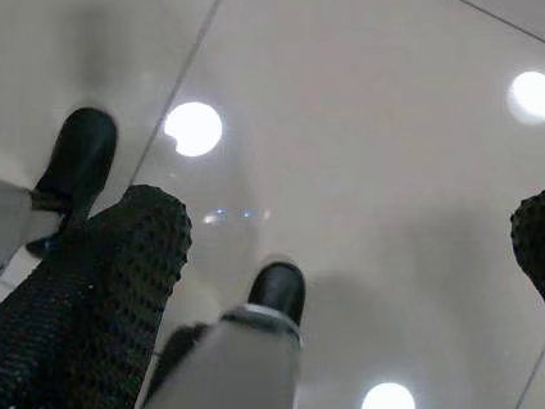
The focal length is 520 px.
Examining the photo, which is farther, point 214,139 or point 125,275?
point 214,139

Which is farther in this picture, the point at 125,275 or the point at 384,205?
the point at 384,205

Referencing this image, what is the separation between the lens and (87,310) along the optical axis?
6.8cm

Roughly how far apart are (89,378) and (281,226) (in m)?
0.561

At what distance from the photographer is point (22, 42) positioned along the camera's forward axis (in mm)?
615

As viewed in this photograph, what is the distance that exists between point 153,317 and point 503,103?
2.025 ft

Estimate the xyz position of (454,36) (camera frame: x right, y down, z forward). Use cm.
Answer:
(22.1, -20.3, 59.9)

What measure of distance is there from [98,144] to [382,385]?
1.443ft

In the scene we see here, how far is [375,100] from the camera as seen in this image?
1.974 feet

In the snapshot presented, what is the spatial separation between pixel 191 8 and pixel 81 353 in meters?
0.587

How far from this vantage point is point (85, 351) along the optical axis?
0.220 feet

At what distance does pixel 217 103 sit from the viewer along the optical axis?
0.618 meters

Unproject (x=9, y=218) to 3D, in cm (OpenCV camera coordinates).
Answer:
(-20.9, 1.0, 43.7)

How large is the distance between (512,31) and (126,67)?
1.521ft

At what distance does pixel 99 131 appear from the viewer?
0.611 meters

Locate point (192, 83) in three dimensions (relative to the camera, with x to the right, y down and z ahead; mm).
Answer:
(-93, -142, 613)

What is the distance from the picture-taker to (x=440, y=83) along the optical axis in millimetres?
606

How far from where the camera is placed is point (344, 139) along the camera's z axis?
0.608 meters

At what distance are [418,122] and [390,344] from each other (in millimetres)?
270

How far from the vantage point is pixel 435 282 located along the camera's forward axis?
2.026ft
